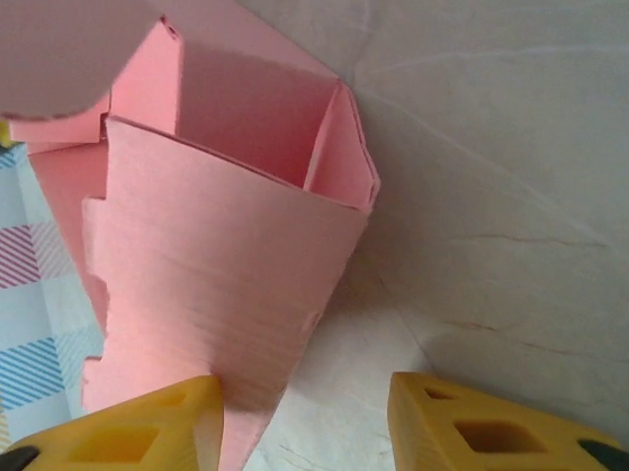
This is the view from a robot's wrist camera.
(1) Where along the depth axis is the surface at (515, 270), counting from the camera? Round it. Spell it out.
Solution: Seven centimetres
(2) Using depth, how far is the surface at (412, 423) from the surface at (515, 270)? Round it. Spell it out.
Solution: Three centimetres
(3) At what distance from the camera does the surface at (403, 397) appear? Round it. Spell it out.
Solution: Eight centimetres
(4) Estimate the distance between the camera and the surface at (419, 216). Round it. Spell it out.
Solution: Nine centimetres
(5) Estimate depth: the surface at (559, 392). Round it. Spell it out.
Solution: Seven centimetres
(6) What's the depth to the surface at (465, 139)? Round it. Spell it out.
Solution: Eight centimetres
